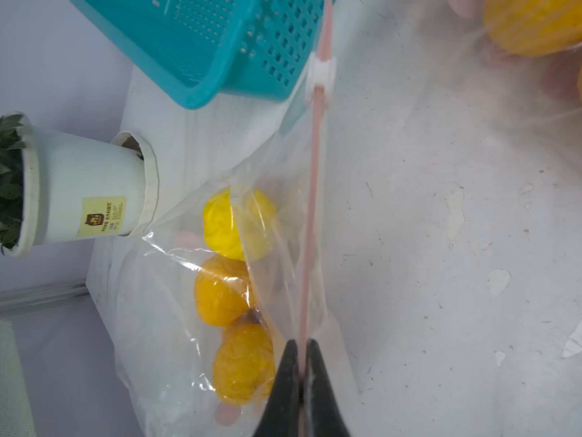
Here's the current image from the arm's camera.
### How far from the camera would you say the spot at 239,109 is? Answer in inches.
11.5 inches.

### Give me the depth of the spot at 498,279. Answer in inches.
6.0 inches.

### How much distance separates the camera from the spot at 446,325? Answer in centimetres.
17.1 centimetres.

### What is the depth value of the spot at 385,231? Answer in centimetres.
19.6 centimetres.

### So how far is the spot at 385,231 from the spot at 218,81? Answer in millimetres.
157 millimetres.

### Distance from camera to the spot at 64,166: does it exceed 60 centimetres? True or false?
False.

